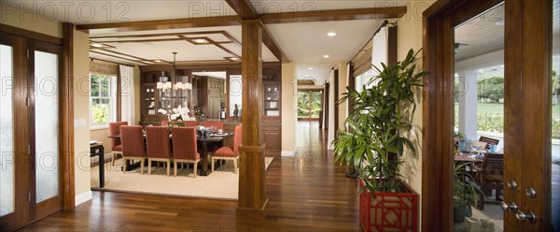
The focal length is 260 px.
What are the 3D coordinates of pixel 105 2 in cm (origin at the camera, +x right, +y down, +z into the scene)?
(-178, -116, 270)

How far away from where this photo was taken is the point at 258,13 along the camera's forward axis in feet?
9.80

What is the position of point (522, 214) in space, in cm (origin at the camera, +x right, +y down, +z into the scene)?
(117, 48, 128)

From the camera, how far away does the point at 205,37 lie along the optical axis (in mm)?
4309

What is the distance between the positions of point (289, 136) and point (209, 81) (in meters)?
4.19

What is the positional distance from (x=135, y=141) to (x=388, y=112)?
14.1ft

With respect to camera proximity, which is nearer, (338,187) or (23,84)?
(23,84)

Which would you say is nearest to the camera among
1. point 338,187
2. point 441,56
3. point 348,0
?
point 441,56

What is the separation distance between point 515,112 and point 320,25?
2591 mm

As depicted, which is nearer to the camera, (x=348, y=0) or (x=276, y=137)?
(x=348, y=0)

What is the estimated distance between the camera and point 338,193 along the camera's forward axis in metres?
3.83

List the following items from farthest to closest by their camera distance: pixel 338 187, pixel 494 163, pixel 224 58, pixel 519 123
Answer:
pixel 224 58, pixel 338 187, pixel 494 163, pixel 519 123

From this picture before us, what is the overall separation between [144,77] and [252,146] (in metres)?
5.87

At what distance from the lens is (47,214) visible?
121 inches

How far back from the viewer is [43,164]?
3.11m

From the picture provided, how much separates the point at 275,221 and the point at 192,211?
3.39 feet

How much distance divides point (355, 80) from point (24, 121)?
5.45m

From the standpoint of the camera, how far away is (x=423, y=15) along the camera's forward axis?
2285 mm

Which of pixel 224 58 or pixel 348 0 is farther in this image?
pixel 224 58

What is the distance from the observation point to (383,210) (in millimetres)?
2404

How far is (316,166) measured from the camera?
5520mm

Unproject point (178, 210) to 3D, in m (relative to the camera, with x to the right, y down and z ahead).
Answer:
(-1.24, 1.15, 3.23)

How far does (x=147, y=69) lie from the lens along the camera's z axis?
7363 mm
